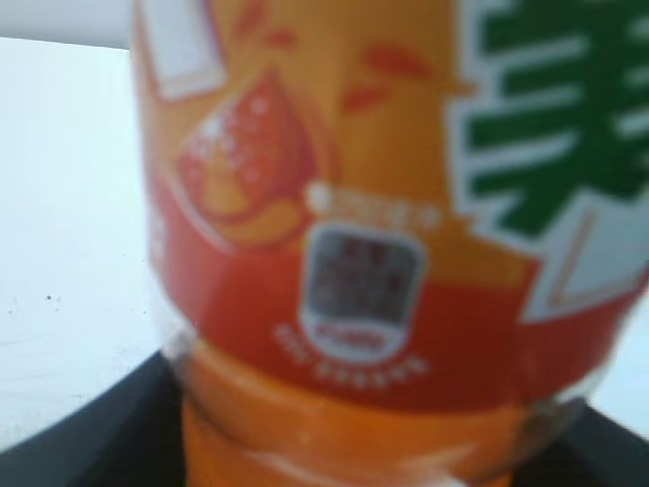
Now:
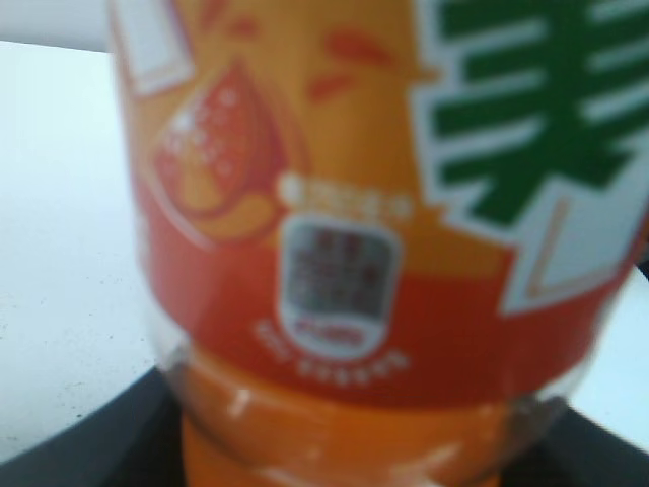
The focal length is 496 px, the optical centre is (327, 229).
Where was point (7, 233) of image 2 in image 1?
[57, 216]
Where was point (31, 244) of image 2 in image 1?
[80, 225]
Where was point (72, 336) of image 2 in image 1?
[127, 305]
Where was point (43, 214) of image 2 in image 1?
[87, 198]
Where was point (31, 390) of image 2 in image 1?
[96, 351]
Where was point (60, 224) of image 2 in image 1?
[104, 207]
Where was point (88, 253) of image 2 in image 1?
[133, 232]
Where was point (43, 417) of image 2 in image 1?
[108, 374]
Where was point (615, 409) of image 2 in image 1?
[625, 369]
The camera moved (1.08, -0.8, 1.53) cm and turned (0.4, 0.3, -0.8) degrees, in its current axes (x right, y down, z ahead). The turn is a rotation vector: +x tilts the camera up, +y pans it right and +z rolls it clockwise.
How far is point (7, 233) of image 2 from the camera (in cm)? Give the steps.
In image 1: (57, 216)
Lens distortion: small
With the camera's turn undone = (57, 216) rotated by (-0.4, -0.3, 0.8) degrees = (54, 216)
Parallax in x = 54 − 7 = 47 px
Pixels from centre = 54 − 327 = -273 px
Depth = (focal length × move right − pixels from centre × move ahead) / parallax = (496 × 1.08 − (-273) × 1.53) / 47 = (535.68 − (-417.69)) / 47 = 953.37 / 47 = 20.3 cm
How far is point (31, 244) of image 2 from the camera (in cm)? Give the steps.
In image 1: (80, 225)
Lens distortion: small
With the camera's turn undone = (80, 225) rotated by (-0.4, -0.3, 0.8) degrees = (77, 225)
Parallax in x = 77 − 31 = 46 px
Pixels from centre = 77 − 327 = -250 px
Depth = (focal length × move right − pixels from centre × move ahead) / parallax = (496 × 1.08 − (-250) × 1.53) / 46 = (535.68 − (-382.5)) / 46 = 918.18 / 46 = 20.0 cm
